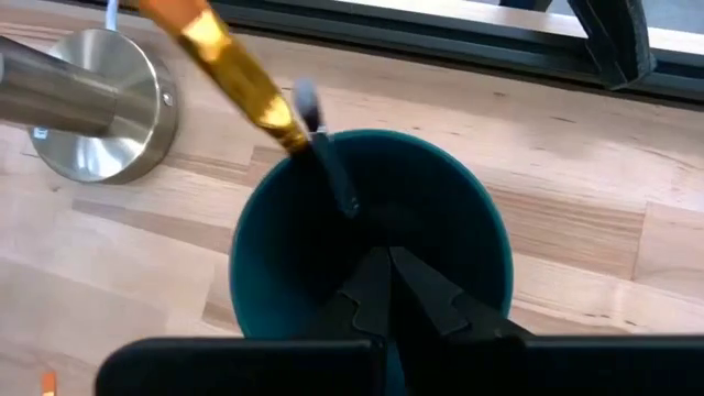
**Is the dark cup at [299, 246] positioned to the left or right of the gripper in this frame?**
left

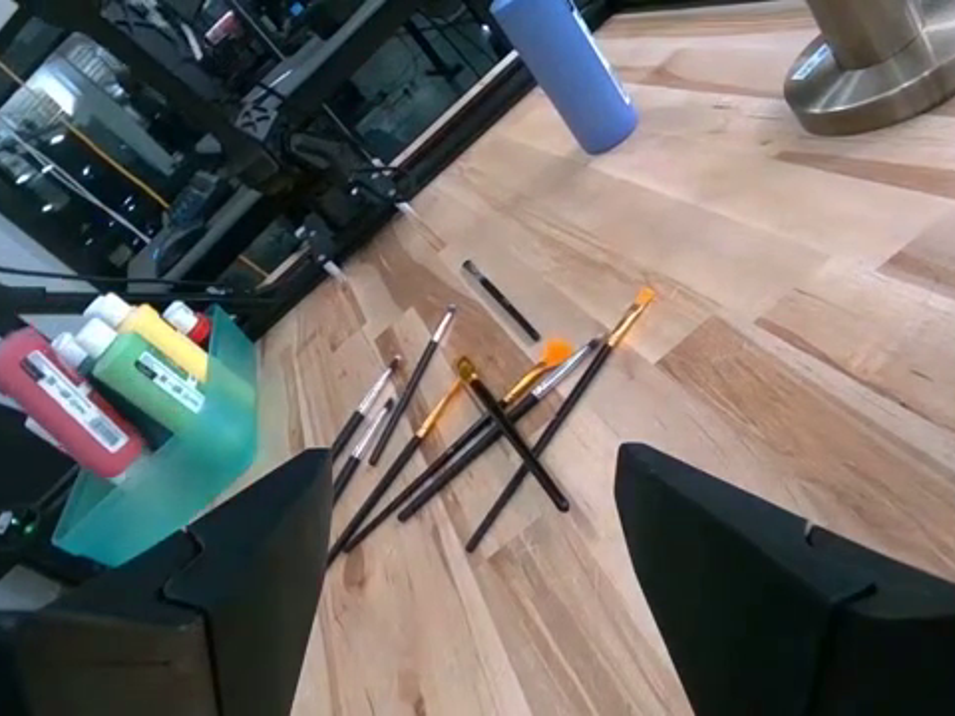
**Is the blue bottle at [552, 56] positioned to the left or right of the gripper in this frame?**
right

